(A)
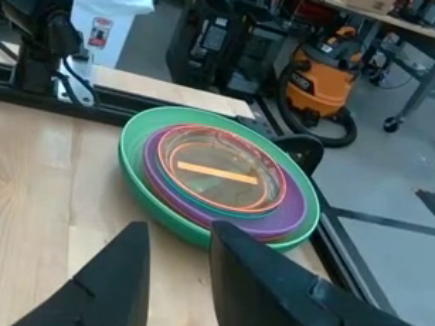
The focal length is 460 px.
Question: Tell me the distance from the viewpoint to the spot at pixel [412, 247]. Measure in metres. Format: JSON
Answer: {"answer_m": 2.47}

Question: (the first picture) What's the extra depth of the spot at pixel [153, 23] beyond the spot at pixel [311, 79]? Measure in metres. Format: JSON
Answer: {"answer_m": 0.67}

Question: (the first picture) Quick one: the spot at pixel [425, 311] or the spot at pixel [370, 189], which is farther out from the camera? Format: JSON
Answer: {"answer": "spot at pixel [370, 189]"}

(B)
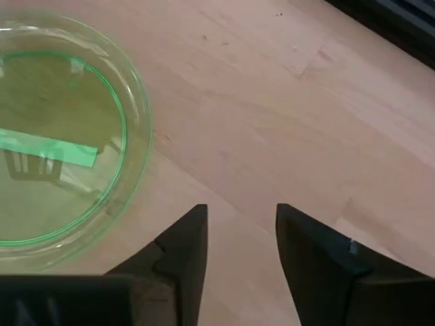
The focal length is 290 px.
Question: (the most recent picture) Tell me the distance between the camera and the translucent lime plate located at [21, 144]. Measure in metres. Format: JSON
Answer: {"answer_m": 0.17}

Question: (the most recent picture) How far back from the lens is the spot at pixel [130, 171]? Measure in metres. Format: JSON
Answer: {"answer_m": 0.17}

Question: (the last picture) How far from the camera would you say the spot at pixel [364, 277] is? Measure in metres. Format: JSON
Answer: {"answer_m": 0.06}

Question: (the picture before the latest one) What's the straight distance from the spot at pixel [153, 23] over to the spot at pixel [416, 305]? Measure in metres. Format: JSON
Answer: {"answer_m": 2.83}

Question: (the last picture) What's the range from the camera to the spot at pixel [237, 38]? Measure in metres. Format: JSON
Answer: {"answer_m": 0.20}

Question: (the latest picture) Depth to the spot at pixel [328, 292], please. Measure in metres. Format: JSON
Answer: {"answer_m": 0.07}

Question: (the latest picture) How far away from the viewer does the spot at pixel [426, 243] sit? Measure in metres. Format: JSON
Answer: {"answer_m": 0.17}

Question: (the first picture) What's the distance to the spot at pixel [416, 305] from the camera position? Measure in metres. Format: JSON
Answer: {"answer_m": 2.09}

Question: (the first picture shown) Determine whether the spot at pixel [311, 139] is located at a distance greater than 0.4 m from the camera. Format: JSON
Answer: {"answer": true}

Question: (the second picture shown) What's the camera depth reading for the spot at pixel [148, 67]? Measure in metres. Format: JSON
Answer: {"answer_m": 0.19}

